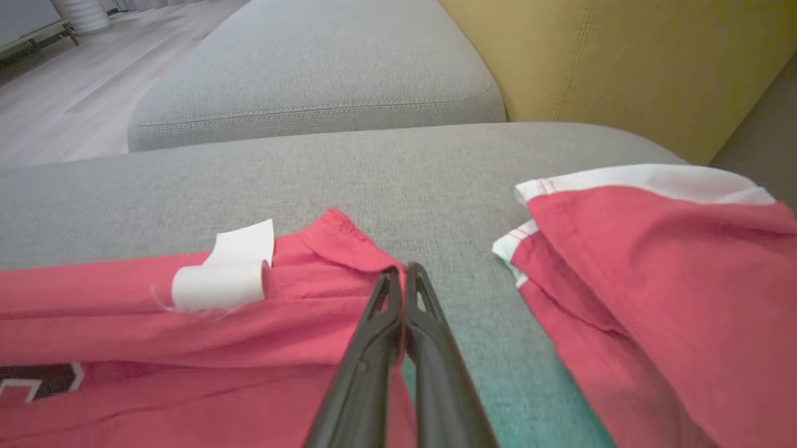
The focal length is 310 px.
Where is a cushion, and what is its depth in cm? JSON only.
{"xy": [308, 66], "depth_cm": 42.0}
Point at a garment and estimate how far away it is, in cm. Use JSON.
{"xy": [651, 256], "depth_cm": 12.3}
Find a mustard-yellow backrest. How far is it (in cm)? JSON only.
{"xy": [651, 67], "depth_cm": 32.3}
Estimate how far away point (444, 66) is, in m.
0.426
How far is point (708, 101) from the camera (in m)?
0.355
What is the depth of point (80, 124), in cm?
114.6
